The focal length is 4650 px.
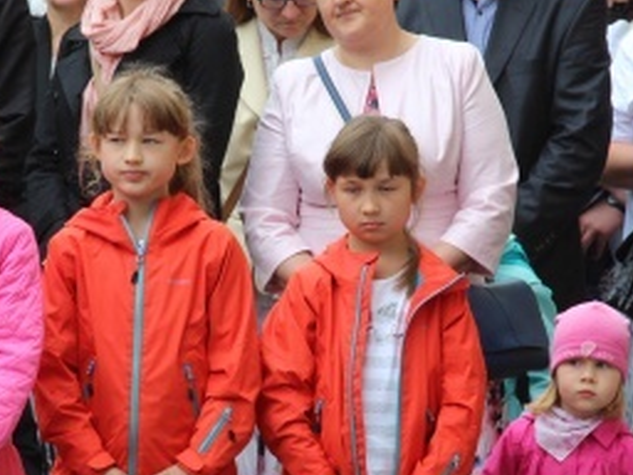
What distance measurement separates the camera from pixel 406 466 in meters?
11.9

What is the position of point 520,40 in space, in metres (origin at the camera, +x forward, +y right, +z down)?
(14.06, 0.62, -0.59)

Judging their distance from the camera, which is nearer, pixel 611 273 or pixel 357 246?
pixel 357 246

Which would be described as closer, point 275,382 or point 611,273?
point 275,382

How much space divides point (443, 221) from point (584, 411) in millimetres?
949

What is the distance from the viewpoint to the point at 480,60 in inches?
517

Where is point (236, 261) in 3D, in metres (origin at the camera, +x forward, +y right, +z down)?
(12.22, -0.21, 0.06)

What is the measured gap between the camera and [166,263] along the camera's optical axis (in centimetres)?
1218

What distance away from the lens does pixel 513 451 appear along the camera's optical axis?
12413 millimetres

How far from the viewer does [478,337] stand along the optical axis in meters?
12.3

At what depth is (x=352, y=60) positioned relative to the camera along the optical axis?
1320cm

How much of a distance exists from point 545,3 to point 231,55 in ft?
3.22

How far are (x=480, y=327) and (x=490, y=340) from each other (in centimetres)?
4

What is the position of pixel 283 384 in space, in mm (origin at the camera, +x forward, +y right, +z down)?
(12063, -87, 382)

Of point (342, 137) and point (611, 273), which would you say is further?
point (611, 273)

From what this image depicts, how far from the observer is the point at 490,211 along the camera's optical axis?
1291cm

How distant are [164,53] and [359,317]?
2.05m

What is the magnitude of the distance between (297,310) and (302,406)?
261mm

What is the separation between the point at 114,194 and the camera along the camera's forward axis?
40.8 ft

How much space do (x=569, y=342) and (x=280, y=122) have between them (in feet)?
4.50

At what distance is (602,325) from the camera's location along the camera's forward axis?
483 inches
